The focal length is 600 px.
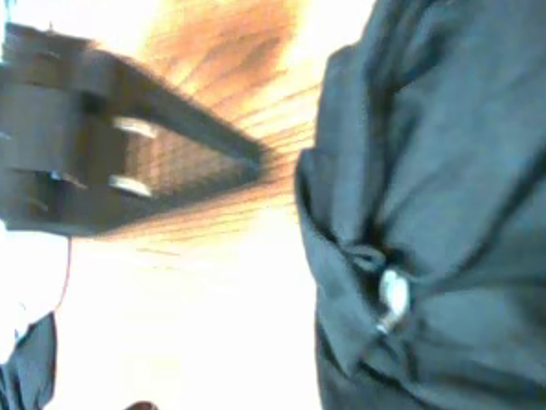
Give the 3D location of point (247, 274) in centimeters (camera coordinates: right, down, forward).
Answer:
(-1.4, 4.2, 36.1)

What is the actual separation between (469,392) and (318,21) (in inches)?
8.13

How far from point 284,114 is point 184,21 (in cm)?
10.2

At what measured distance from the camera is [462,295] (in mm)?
259

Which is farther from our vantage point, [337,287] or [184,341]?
[184,341]

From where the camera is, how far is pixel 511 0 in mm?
249

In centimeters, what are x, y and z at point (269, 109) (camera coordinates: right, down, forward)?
(-0.1, -5.5, 34.8)

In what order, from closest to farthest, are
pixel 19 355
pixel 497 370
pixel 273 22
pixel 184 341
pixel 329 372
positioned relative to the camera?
pixel 497 370
pixel 329 372
pixel 273 22
pixel 184 341
pixel 19 355

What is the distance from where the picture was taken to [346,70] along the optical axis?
300 millimetres

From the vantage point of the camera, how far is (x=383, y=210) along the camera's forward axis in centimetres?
28.7

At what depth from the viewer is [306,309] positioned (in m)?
0.335

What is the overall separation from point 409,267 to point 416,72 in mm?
93

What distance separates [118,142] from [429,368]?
0.168m

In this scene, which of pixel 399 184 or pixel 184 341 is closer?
pixel 399 184

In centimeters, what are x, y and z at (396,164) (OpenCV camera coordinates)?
(6.0, -2.0, 28.4)

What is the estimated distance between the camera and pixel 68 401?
480 millimetres

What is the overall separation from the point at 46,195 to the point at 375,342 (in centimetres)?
16.2

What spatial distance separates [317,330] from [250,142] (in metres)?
0.112

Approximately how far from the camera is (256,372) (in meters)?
0.359

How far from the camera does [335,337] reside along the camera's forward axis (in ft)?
0.977

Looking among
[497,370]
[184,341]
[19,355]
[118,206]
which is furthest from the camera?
[19,355]

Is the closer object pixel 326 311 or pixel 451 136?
pixel 451 136

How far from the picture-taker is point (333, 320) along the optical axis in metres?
0.299
